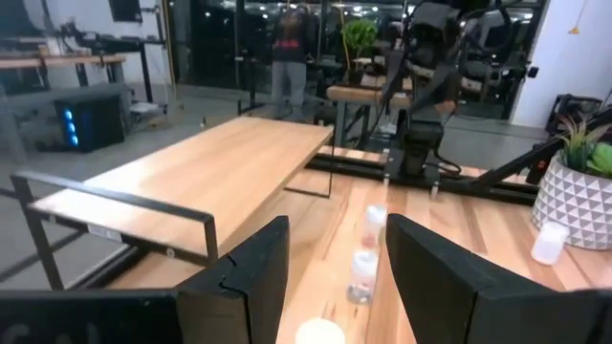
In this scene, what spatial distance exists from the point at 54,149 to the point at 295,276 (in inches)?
137.67

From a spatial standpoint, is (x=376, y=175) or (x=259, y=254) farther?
(x=376, y=175)

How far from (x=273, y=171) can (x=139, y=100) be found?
4.257 metres

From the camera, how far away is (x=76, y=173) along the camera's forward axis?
2488 millimetres

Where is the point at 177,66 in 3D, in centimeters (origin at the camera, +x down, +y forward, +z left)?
(-158.0, 445.9, 190.7)

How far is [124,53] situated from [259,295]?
431.7 centimetres

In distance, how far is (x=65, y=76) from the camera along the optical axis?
3.348 m

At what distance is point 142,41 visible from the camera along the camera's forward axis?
12.384 ft

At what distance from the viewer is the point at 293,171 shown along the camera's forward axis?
0.398 meters

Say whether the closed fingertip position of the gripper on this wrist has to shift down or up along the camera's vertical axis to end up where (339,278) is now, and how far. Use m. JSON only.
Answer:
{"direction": "down", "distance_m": 0.124}

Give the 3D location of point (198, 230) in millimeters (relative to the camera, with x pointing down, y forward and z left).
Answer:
(47, 263, 94)

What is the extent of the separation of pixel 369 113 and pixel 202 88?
288.1 cm

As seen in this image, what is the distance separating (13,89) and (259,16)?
2651 millimetres

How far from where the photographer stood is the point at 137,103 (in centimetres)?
377.5

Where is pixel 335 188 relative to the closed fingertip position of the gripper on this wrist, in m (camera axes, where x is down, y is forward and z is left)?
(0.010, 0.574, -0.047)

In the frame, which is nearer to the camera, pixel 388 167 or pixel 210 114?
pixel 388 167

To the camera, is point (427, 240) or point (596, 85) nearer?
point (427, 240)

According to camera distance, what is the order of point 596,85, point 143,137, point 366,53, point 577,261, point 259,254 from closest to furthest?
point 259,254 < point 577,261 < point 366,53 < point 143,137 < point 596,85

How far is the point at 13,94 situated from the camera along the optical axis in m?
2.781

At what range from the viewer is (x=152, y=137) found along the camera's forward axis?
335.6cm

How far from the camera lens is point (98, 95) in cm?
304.2

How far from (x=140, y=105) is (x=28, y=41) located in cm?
109.6

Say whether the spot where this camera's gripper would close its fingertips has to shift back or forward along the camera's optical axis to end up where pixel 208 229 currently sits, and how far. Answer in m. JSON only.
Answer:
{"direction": "forward", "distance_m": 0.112}

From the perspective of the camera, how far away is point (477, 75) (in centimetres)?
42.2

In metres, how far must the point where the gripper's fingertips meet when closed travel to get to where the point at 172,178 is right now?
0.294

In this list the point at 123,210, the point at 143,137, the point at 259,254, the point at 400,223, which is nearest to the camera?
the point at 259,254

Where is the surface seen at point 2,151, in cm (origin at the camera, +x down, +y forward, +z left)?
(-21.9, 279.5, 279.3)
